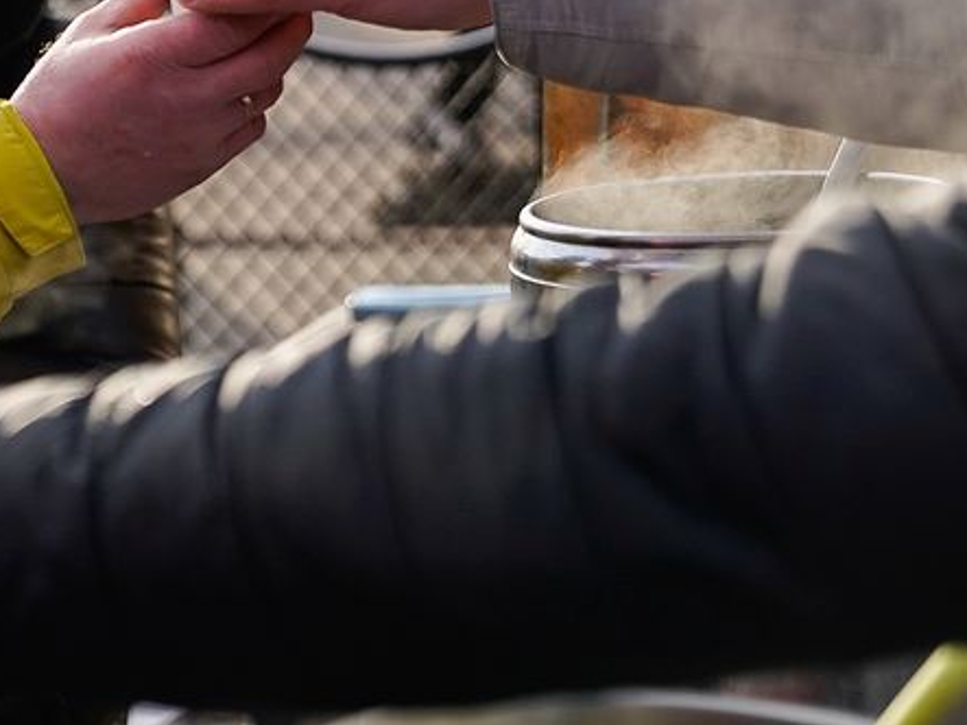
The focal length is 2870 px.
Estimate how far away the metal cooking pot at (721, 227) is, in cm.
241.6
